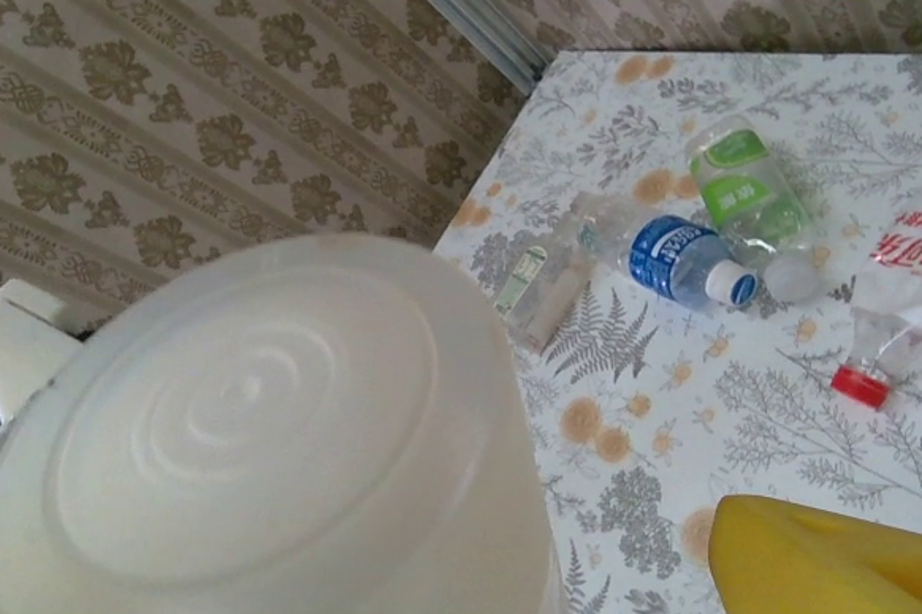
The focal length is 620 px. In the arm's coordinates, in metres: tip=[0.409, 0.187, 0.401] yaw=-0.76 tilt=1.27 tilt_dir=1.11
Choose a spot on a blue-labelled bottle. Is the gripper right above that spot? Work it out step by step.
Blue-labelled bottle: pixel (675, 258)
Where the gripper would land: below the picture
Error right in the picture ≈ -0.033 m
Error up in the picture ≈ 0.292 m
Picture right, in the arm's axes = (cos(yaw), sin(yaw)) = (cos(-0.76), sin(-0.76)) = (0.725, -0.689)
Picture up, in the arm's axes = (-sin(yaw), cos(yaw)) = (0.689, 0.725)
Move = error right · picture right + error up · picture up = -0.033 · (0.725, -0.689) + 0.292 · (0.689, 0.725) = (0.177, 0.234) m
Goal = tip + move = (0.409, 0.187) + (0.177, 0.234) = (0.586, 0.421) m
Length of the move = √(0.177² + 0.234²) = 0.293 m
Lined up (within 0.02 m)? 0.293 ≥ 0.02, so no
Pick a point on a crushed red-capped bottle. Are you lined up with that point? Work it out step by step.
Crushed red-capped bottle: pixel (864, 371)
Where the gripper would land: below the picture
Error right in the picture ≈ 0.038 m
Error up in the picture ≈ 0.175 m
Picture right, in the arm's axes = (cos(yaw), sin(yaw)) = (cos(-0.76), sin(-0.76)) = (0.725, -0.689)
Picture up, in the arm's axes = (-sin(yaw), cos(yaw)) = (0.689, 0.725)
Move = error right · picture right + error up · picture up = 0.038 · (0.725, -0.689) + 0.175 · (0.689, 0.725) = (0.148, 0.101) m
Goal = tip + move = (0.409, 0.187) + (0.148, 0.101) = (0.557, 0.288) m
Length of the move = √(0.148² + 0.101²) = 0.179 m
Lined up (within 0.02 m)? 0.179 ≥ 0.02, so no
